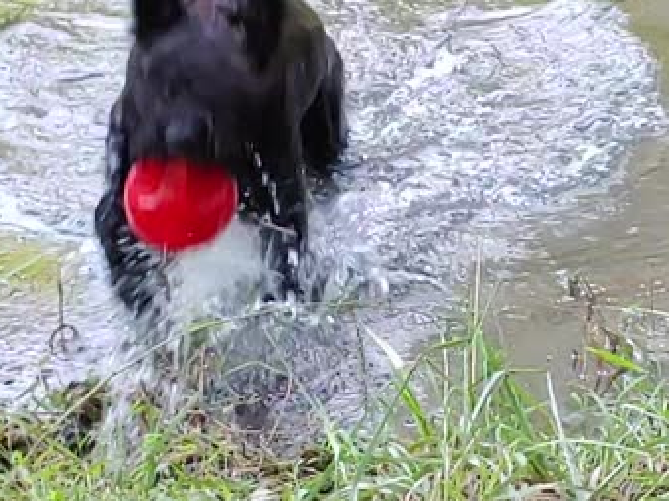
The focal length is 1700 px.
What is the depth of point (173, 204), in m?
3.707
